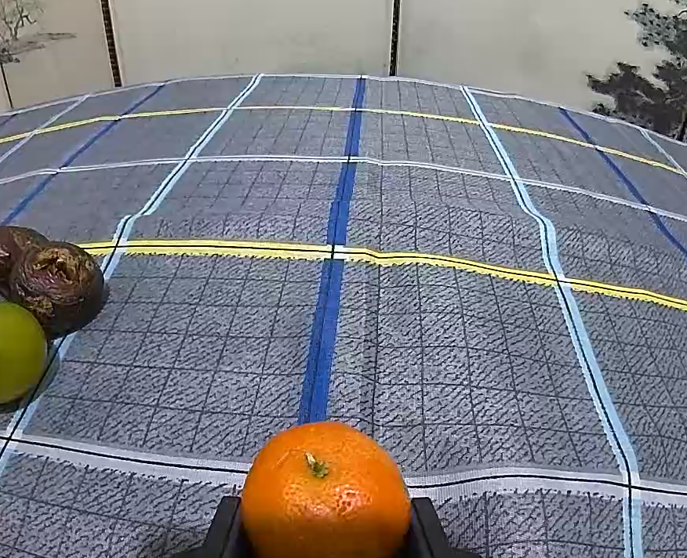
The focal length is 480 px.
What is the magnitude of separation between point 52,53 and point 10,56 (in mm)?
203

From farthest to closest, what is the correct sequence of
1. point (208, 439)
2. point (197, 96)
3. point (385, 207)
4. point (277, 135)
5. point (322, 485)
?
point (197, 96)
point (277, 135)
point (385, 207)
point (208, 439)
point (322, 485)

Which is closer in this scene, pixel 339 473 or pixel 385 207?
pixel 339 473

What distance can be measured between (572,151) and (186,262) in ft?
1.011

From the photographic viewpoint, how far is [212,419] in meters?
0.141

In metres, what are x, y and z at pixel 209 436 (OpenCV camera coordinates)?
(-0.041, 0.047, 0.137)

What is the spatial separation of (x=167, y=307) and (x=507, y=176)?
0.717 feet

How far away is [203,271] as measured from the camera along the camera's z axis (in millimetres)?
202

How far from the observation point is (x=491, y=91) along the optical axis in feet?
1.551

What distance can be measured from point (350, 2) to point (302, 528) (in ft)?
2.622

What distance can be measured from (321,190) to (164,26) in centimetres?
69.0

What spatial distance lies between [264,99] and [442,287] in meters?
0.288

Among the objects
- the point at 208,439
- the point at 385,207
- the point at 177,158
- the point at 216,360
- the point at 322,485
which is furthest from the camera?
the point at 177,158

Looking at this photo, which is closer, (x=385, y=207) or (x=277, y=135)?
(x=385, y=207)

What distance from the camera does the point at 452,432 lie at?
0.460 feet

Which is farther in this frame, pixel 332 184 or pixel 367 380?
pixel 332 184

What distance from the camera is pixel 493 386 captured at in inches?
6.13

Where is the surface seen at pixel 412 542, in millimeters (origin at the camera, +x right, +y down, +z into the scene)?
(16, 56, 92)

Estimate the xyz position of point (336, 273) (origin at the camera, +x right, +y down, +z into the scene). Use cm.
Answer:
(-0.3, -0.2, 20.1)

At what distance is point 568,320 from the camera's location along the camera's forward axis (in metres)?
0.186

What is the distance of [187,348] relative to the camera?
166 millimetres

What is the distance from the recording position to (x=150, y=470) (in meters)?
0.126

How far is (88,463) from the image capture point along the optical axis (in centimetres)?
12.6
